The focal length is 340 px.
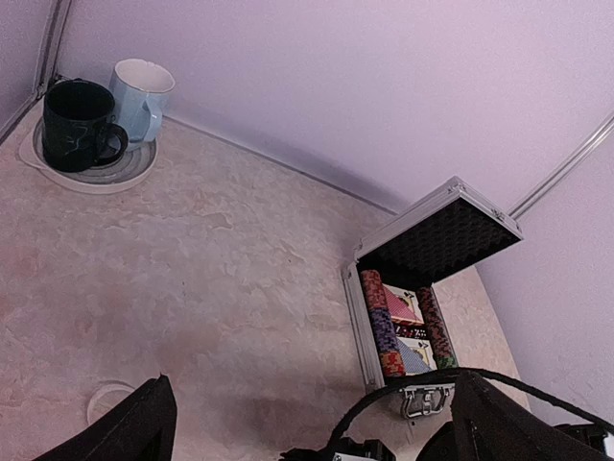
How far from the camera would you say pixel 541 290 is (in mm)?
785

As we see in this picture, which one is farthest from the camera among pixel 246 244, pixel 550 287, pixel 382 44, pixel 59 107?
pixel 550 287

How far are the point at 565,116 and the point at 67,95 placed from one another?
1.024 metres

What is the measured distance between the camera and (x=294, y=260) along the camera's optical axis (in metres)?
0.501

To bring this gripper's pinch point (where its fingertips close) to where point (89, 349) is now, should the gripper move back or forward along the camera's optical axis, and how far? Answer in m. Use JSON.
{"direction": "forward", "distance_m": 0.165}

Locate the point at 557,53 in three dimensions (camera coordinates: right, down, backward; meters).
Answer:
(0.542, -0.386, -0.523)

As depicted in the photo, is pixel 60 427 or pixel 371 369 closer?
pixel 60 427

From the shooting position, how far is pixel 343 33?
487 millimetres

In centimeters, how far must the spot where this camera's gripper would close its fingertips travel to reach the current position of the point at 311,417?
30.3

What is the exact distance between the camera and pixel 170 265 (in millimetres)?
372

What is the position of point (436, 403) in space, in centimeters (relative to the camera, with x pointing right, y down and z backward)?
(20.7, 27.6, -46.9)

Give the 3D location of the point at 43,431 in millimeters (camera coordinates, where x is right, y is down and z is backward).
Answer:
(-221, 167, -186)

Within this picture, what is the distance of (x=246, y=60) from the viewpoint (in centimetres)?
50.2

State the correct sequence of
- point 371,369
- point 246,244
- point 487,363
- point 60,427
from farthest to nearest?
1. point 487,363
2. point 246,244
3. point 371,369
4. point 60,427

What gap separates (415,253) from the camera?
544 millimetres

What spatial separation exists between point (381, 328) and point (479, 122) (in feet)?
1.667

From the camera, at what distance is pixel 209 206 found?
469 millimetres

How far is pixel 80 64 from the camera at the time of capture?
1.420 ft

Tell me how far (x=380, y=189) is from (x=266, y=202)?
1.080 ft

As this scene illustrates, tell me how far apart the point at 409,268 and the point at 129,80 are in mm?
529

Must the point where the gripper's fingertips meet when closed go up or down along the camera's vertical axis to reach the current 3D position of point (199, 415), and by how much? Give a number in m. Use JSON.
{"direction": "down", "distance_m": 0.127}

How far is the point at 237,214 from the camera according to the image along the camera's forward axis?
0.491m

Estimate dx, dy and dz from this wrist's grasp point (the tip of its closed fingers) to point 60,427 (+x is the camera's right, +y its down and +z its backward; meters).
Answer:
(-0.210, 0.115, -0.104)

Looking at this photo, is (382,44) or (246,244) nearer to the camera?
(246,244)

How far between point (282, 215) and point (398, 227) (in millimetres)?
190

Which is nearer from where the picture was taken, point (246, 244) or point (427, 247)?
point (246, 244)

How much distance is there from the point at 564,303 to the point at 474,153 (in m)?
0.477
